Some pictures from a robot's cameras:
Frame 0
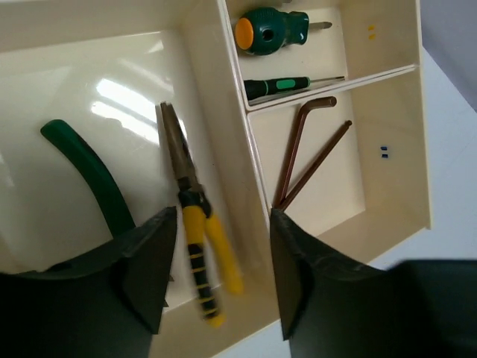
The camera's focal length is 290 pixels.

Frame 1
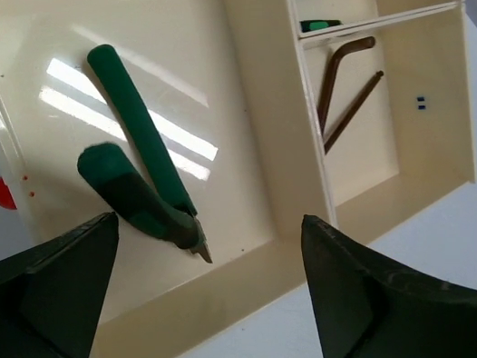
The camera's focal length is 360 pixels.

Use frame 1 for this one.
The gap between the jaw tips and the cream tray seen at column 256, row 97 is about 14 cm.
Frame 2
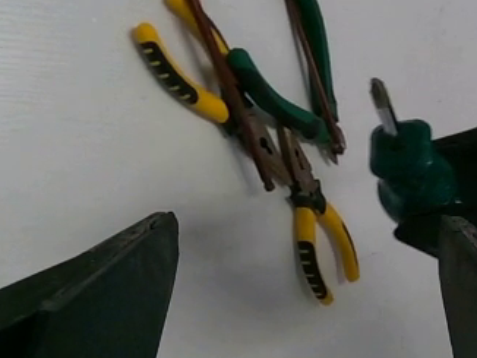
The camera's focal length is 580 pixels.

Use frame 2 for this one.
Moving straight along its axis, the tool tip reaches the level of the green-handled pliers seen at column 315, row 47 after 29 cm.
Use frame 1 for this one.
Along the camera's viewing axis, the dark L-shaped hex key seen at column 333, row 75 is 30 cm out.
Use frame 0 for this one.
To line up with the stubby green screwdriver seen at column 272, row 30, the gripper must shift right.
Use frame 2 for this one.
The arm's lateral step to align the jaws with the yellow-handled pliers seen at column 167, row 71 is 9 cm left.
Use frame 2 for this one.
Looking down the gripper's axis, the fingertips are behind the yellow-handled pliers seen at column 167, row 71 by 19 cm.
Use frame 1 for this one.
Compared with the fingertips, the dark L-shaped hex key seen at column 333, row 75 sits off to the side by 10 cm right.
